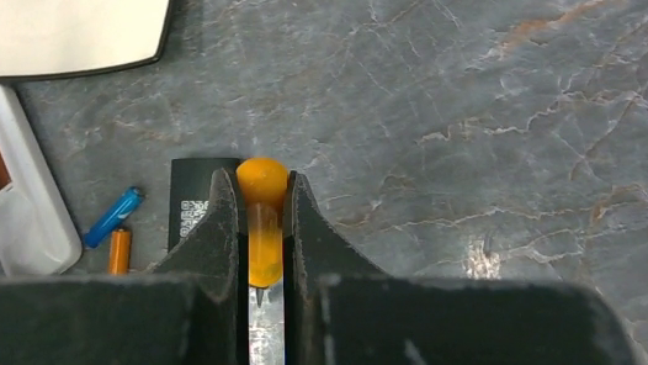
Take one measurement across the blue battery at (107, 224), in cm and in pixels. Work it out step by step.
True size ≈ 4.5 cm
Endpoints: (87, 245), (140, 190)
Size in pixels = √((140 - 87)² + (245 - 190)²) = 76 px
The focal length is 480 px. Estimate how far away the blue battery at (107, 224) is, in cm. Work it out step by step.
Distance = focal length · true size / size in pixels = 480 · 4.5 / 76 = 28.4 cm
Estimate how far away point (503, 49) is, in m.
0.230
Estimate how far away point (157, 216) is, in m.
0.273
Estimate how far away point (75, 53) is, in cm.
29.2
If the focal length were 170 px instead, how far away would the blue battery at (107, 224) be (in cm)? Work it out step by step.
Distance = focal length · true size / size in pixels = 170 · 4.5 / 76 = 10.1 cm
